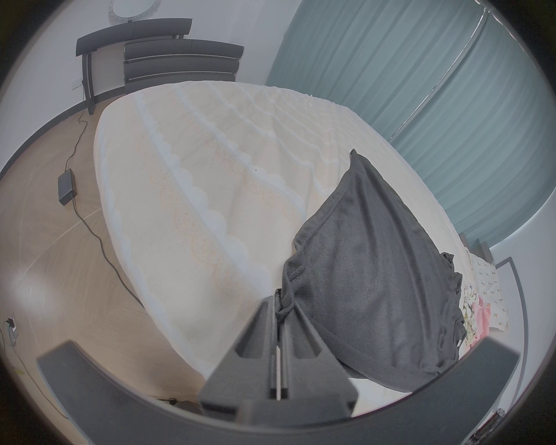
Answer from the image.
Operator: Nearer to camera: point (323, 218), or point (201, 306)?
Robot: Should be point (201, 306).
Operator: Point (323, 218) and point (186, 310): distance (millimetres)?
Robot: Looks like 153 mm.
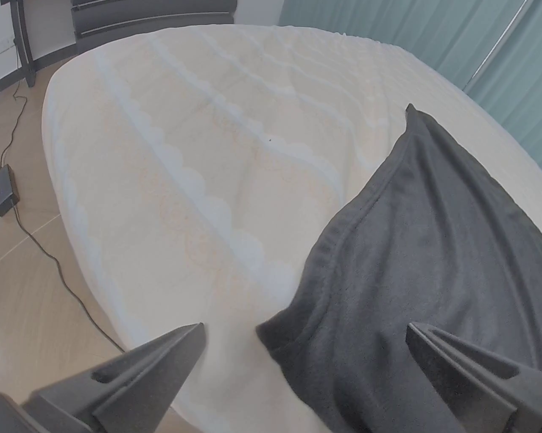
Operator: Nearer to camera: point (247, 94), or point (322, 313)?
Robot: Should be point (322, 313).
Operator: Point (301, 141) and point (322, 313): distance (millimetres)?
Robot: Looks like 144 mm.
